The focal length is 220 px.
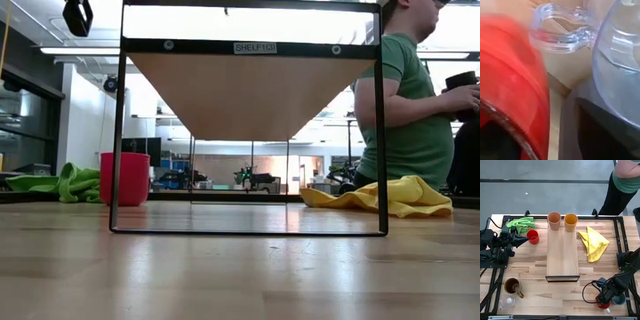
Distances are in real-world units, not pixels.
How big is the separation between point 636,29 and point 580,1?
1.68 inches

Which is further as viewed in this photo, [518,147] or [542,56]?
[542,56]

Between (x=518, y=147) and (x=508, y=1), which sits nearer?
(x=518, y=147)

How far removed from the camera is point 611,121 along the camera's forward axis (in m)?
0.081

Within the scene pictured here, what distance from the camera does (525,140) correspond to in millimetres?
73

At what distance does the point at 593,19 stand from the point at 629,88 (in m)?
0.056

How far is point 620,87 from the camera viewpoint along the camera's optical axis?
0.529 feet

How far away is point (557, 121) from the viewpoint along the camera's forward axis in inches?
7.90

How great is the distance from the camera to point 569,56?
0.541 feet

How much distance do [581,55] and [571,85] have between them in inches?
1.09

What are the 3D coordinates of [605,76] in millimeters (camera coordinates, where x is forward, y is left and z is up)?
(160, -31, 2)

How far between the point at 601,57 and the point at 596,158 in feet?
0.289

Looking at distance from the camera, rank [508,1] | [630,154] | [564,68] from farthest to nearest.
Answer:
1. [564,68]
2. [508,1]
3. [630,154]

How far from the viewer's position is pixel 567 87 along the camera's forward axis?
181 mm

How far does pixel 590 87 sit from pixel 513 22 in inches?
2.90

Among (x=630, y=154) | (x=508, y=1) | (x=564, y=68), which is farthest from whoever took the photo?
(x=564, y=68)

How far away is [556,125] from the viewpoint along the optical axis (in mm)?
203

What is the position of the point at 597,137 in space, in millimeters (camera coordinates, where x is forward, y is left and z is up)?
(80, -13, -20)

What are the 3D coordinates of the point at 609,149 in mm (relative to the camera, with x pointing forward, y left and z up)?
(72, -15, -22)

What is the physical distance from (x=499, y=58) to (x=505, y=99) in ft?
0.067

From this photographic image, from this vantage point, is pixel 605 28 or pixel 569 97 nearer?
pixel 605 28

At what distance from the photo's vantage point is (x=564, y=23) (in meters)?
0.148

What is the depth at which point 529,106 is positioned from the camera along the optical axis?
82 mm
